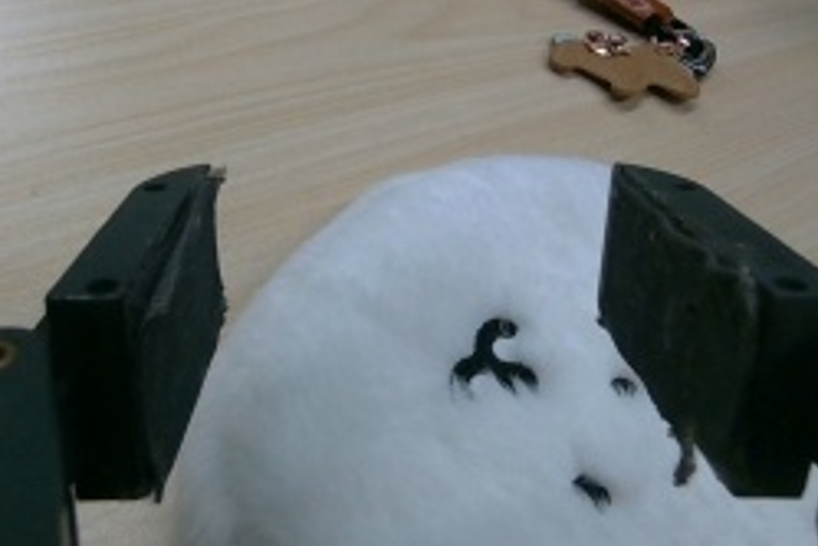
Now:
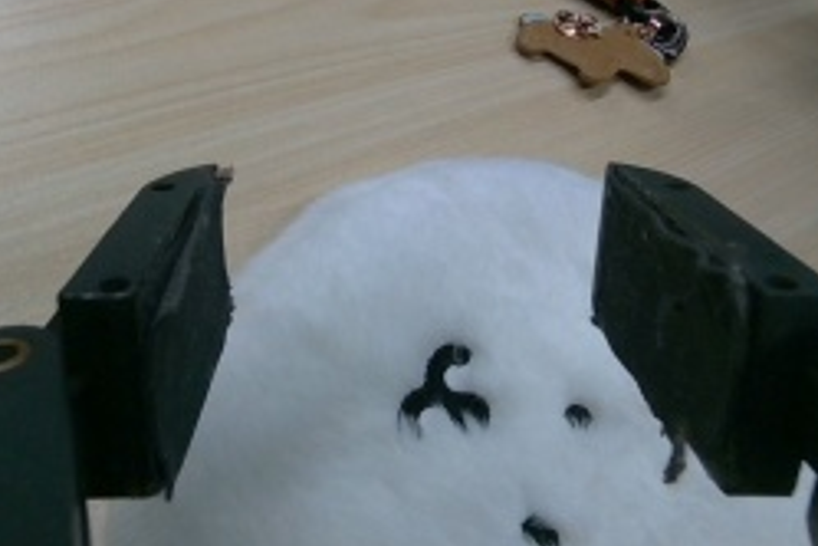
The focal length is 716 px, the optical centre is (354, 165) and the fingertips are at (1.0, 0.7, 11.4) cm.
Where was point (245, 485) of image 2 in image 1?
[310, 429]
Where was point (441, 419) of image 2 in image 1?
[492, 383]
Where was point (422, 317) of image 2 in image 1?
[470, 291]
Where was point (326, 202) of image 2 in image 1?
[376, 191]
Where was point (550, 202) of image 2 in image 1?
[588, 192]
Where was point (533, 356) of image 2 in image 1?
[579, 329]
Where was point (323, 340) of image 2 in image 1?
[378, 307]
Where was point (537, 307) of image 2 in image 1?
[579, 285]
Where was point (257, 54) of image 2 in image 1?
[303, 71]
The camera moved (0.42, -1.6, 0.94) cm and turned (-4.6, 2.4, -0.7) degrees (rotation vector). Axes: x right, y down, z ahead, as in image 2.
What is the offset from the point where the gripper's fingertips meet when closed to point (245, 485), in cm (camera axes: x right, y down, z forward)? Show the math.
In image 1: (310, 429)
Lens distortion: small
With the camera's turn undone = (310, 429) rotated by (4.6, -2.4, 0.7) degrees = (278, 366)
Disparity in y = 366 - 485 = -119 px
Pixels from centre = 366 - 165 = 201 px
Depth = (focal length * move down - pixels from centre * move ahead) / disparity = (716 * (-1.6) - 201 * 0.94) / (-119) = (-1145.6 - 188.94) / (-119) = -1334.54 / (-119) = 11.2 cm
Right of the camera = (x - centre x) * depth / focal length = (245 - 354) * 11.2 / 716 = -1.7 cm
Down from the camera = (y - centre y) * depth / focal length = (485 - 165) * 11.2 / 716 = 5.0 cm
Offset = (right, down, depth) - fingertips = (-1.7, 5.0, 11.2) - (1.0, 0.7, 11.4) = (-2.7, 4.3, -0.2) cm
Between the fingers? no
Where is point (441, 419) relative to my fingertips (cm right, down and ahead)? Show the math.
In image 1: (492, 383)
Lens distortion: small
With the camera's turn undone = (492, 383) rotated by (4.6, -2.4, 0.7) degrees = (456, 322)
Disparity in y = 322 - 419 = -97 px
Pixels from centre = 322 - 165 = 157 px
Depth = (focal length * move down - pixels from centre * move ahead) / disparity = (716 * (-1.6) - 157 * 0.94) / (-97) = (-1145.6 - 147.58) / (-97) = -1293.18 / (-97) = 13.3 cm
Right of the camera = (x - centre x) * depth / focal length = (441 - 354) * 13.3 / 716 = 1.6 cm
Down from the camera = (y - centre y) * depth / focal length = (419 - 165) * 13.3 / 716 = 4.7 cm
Offset = (right, down, depth) - fingertips = (1.6, 4.7, 13.3) - (1.0, 0.7, 11.4) = (0.6, 4.0, 1.9) cm
Between the fingers? no
